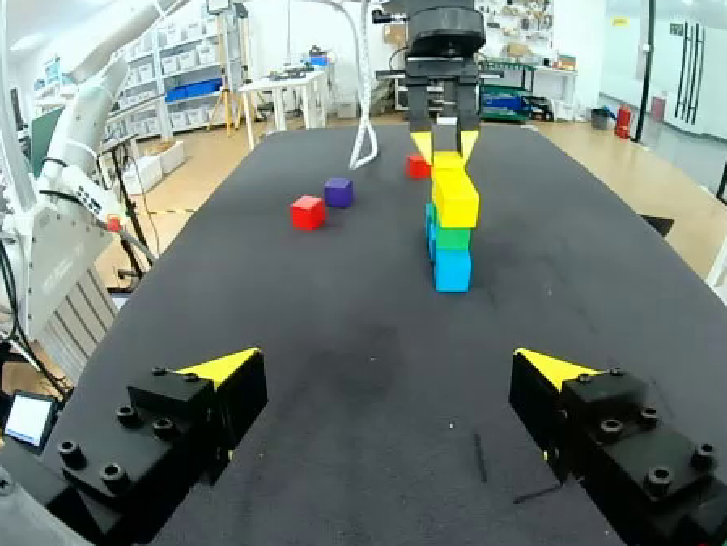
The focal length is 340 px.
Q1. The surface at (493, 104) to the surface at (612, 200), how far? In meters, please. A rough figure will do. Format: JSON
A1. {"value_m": 3.9}

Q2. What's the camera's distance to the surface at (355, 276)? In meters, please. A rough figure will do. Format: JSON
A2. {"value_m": 0.3}

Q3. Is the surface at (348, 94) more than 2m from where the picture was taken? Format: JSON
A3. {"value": true}

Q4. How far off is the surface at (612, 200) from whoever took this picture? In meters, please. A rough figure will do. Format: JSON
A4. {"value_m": 0.4}

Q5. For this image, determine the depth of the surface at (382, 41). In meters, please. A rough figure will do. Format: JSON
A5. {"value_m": 3.5}

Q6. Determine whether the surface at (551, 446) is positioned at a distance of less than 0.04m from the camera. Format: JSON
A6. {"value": false}

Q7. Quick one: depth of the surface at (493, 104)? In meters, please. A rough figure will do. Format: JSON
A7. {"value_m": 3.6}

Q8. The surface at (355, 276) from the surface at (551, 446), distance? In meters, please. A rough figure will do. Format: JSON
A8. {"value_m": 0.3}

